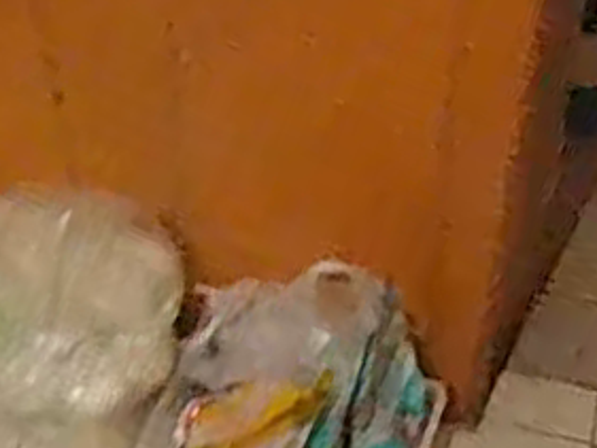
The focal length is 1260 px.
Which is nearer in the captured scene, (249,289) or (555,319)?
(249,289)

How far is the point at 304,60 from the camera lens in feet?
5.342

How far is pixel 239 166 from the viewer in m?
1.754

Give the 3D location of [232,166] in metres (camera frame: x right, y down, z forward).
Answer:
(-0.091, -0.079, 1.753)

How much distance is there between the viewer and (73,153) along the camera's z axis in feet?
5.705

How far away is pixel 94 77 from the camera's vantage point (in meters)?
1.707

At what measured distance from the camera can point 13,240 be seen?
1.504 meters

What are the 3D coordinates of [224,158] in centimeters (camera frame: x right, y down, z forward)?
(-10.3, -9.0, 174.7)

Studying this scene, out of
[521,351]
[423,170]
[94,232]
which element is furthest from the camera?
[521,351]

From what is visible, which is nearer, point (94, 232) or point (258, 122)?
point (94, 232)

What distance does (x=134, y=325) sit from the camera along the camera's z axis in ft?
4.912

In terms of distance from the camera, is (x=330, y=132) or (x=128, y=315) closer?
(x=128, y=315)

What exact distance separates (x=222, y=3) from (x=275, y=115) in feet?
0.552

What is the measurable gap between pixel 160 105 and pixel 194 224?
0.637ft

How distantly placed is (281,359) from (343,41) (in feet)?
1.345

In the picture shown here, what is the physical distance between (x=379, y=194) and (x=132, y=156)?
1.142 feet

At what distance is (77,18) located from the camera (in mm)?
1659

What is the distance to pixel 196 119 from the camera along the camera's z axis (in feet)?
5.648

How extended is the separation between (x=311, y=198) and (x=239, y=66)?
20.9 cm

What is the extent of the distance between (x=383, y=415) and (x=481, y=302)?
20.1cm

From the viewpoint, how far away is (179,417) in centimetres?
160.9

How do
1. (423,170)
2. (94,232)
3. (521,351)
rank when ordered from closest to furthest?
(94,232), (423,170), (521,351)

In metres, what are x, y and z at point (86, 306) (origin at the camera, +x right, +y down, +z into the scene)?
(-0.247, 0.096, 1.458)
